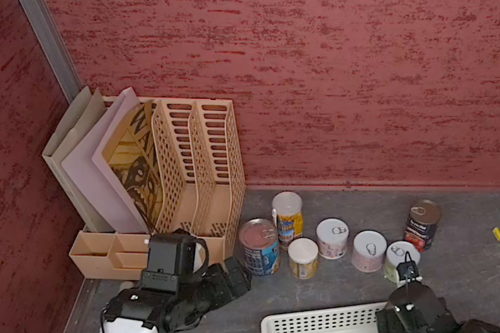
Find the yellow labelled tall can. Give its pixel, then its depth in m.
(287, 206), 1.008 m
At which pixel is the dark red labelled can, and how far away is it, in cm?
(425, 213), 103.9 cm
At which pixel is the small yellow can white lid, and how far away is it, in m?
(303, 252), 1.011 m
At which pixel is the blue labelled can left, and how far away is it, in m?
(258, 236), 0.988 m
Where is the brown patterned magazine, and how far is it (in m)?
(131, 153), 0.984 m
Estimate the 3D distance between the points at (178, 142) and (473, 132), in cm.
72.9
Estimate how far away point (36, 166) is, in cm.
90.0
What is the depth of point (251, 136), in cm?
113.1
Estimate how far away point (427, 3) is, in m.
0.880
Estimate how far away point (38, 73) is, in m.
0.926
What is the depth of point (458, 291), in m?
1.041
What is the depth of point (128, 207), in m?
0.960
